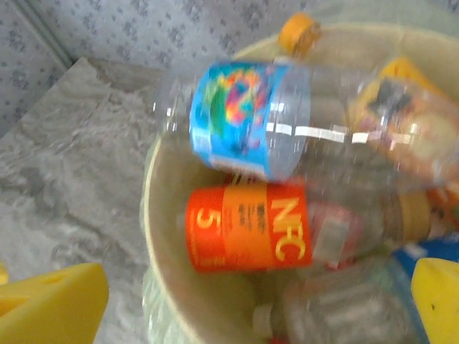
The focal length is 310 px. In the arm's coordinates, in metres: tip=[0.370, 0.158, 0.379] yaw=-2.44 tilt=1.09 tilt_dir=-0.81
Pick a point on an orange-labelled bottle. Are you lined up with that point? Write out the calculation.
Orange-labelled bottle: at (248, 226)
Where the gripper would land if lowered vertically: (282, 328)
Gap right in the image ≈ -0.015 m
Gap up in the image ≈ 0.052 m
Image right, in the arm's axes = (cos(yaw), sin(yaw)) = (cos(-2.44), sin(-2.44)) = (-0.764, -0.645)
Image up, in the arm's axes = (-sin(yaw), cos(yaw)) = (0.645, -0.764)
Move = gap right * image right + gap up * image up = -0.015 * (-0.764, -0.645) + 0.052 * (0.645, -0.764) = (0.045, -0.030) m
Goal = tip + move = (0.370, 0.158) + (0.045, -0.030) = (0.415, 0.128) m
Distance to move = sqrt(0.045^2 + (-0.030)^2) = 0.054 m
Lined up (within 0.02 m)? 0.054 >= 0.02, so no
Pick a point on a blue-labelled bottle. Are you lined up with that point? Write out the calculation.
Blue-labelled bottle: at (243, 122)
Where the gripper would land if lowered vertically: (282, 328)
Gap right in the image ≈ -0.010 m
Gap up in the image ≈ 0.086 m
Image right, in the arm's axes = (cos(yaw), sin(yaw)) = (cos(-2.44), sin(-2.44)) = (-0.764, -0.645)
Image up, in the arm's axes = (-sin(yaw), cos(yaw)) = (0.645, -0.764)
Move = gap right * image right + gap up * image up = -0.010 * (-0.764, -0.645) + 0.086 * (0.645, -0.764) = (0.063, -0.059) m
Goal = tip + move = (0.370, 0.158) + (0.063, -0.059) = (0.433, 0.099) m
Distance to move = sqrt(0.063^2 + (-0.059)^2) = 0.086 m
Lined up (within 0.02 m)? 0.086 >= 0.02, so no
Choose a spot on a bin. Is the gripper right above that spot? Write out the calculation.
Bin: at (160, 206)
Where the gripper would land if lowered vertically: (282, 328)
Gap right in the image ≈ -0.070 m
Gap up in the image ≈ 0.066 m
Image right, in the arm's axes = (cos(yaw), sin(yaw)) = (cos(-2.44), sin(-2.44)) = (-0.764, -0.645)
Image up, in the arm's axes = (-sin(yaw), cos(yaw)) = (0.645, -0.764)
Move = gap right * image right + gap up * image up = -0.070 * (-0.764, -0.645) + 0.066 * (0.645, -0.764) = (0.096, -0.005) m
Goal = tip + move = (0.370, 0.158) + (0.096, -0.005) = (0.466, 0.153) m
Distance to move = sqrt(0.096^2 + (-0.005)^2) = 0.096 m
Lined up (within 0.02 m)? 0.096 >= 0.02, so no
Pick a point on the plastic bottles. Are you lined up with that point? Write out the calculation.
Plastic bottles: at (336, 286)
Where the gripper would land if lowered vertically: (282, 328)
Gap right in the image ≈ 0.034 m
Gap up in the image ≈ 0.023 m
Image right, in the arm's axes = (cos(yaw), sin(yaw)) = (cos(-2.44), sin(-2.44)) = (-0.764, -0.645)
Image up, in the arm's axes = (-sin(yaw), cos(yaw)) = (0.645, -0.764)
Move = gap right * image right + gap up * image up = 0.034 * (-0.764, -0.645) + 0.023 * (0.645, -0.764) = (-0.011, -0.040) m
Goal = tip + move = (0.370, 0.158) + (-0.011, -0.040) = (0.359, 0.118) m
Distance to move = sqrt((-0.011)^2 + (-0.040)^2) = 0.041 m
Lined up (within 0.02 m)? 0.041 >= 0.02, so no
